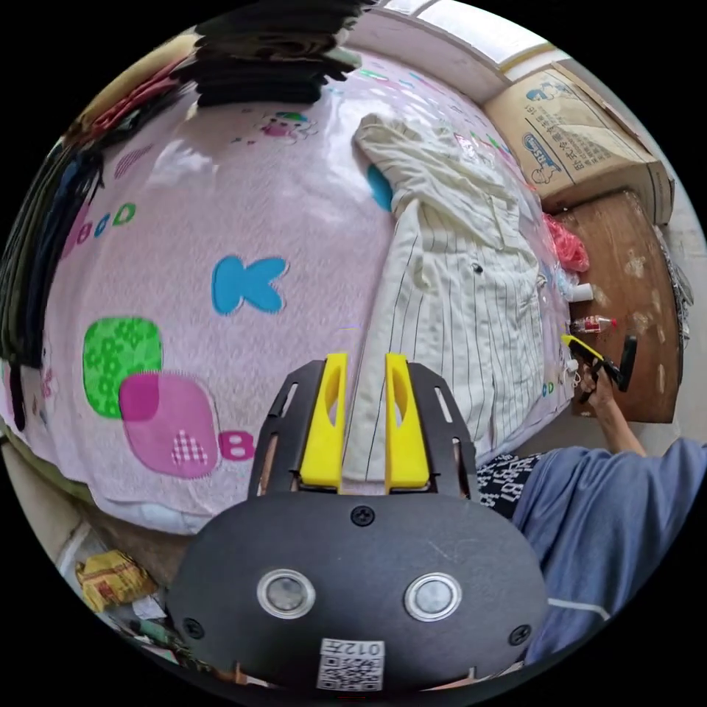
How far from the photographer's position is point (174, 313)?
0.536 ft

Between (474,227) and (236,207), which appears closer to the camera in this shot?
(236,207)

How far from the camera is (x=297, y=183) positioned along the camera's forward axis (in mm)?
209

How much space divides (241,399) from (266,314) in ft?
0.30

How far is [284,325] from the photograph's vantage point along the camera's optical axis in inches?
8.27

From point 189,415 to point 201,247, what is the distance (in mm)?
183

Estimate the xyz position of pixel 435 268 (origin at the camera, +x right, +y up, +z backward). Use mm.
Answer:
(122, 141, -285)

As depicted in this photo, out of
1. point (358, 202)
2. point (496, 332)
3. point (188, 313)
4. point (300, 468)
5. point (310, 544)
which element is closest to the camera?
point (310, 544)

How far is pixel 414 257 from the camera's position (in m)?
0.27

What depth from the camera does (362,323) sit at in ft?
0.80

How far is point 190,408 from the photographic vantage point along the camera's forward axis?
17.0 centimetres

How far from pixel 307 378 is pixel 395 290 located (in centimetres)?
20.5

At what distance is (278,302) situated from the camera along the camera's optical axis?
20.7cm

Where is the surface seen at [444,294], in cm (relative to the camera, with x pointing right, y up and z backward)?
(13.6, 10.0, -29.2)

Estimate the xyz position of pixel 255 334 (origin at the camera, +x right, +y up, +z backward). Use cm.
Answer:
(-10.3, 2.7, -19.9)

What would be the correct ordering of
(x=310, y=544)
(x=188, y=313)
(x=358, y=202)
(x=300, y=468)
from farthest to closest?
(x=358, y=202)
(x=188, y=313)
(x=300, y=468)
(x=310, y=544)

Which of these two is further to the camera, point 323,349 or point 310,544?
point 323,349

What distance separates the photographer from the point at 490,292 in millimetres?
325

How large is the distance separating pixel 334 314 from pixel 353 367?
0.212 feet

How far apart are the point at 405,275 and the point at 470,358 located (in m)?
0.17

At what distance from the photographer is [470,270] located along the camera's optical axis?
1.005ft

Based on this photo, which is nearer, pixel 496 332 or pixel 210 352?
pixel 210 352

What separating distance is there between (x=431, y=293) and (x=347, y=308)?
133mm
